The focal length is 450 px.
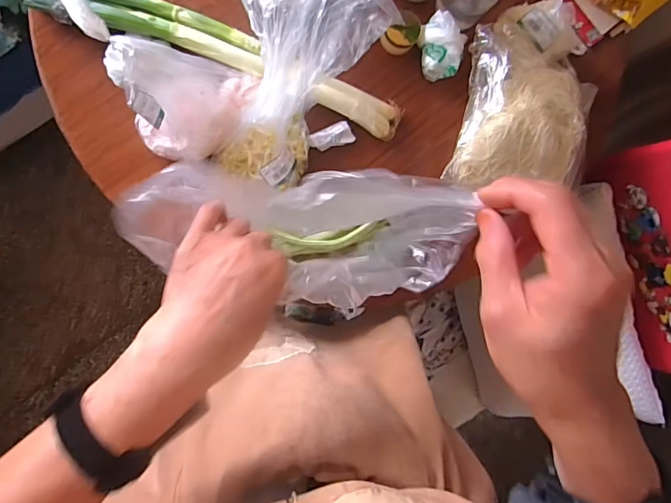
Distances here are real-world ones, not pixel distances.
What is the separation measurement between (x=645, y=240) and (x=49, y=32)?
38.02 inches

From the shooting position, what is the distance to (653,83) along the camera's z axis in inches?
39.06

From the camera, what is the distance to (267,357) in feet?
1.94

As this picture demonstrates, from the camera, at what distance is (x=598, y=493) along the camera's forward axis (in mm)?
280

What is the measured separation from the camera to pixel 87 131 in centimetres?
60.5

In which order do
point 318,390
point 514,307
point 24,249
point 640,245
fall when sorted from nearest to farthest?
1. point 514,307
2. point 318,390
3. point 640,245
4. point 24,249

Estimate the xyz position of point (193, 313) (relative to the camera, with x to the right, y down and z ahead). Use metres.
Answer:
(-0.096, 0.040, 0.307)

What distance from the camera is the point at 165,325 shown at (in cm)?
30.5

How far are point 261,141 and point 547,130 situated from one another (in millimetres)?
375

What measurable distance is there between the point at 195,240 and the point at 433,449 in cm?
28.9

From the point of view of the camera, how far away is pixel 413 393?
1.721 feet

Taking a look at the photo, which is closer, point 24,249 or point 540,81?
point 540,81

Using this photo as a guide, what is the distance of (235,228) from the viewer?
361mm

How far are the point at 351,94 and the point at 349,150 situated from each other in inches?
3.28

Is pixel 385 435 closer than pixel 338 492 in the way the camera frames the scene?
No

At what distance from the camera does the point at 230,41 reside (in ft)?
1.89

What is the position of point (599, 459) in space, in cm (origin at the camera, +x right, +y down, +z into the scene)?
(14.7, 11.4, 26.9)

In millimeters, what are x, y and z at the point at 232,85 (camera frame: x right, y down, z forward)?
(-138, -222, 586)

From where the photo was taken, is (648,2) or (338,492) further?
(648,2)

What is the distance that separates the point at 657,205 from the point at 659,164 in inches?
2.61

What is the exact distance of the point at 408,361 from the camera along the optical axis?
22.70 inches

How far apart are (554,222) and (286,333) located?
51.8 centimetres

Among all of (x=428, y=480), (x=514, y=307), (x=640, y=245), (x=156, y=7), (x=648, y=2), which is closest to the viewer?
(x=514, y=307)
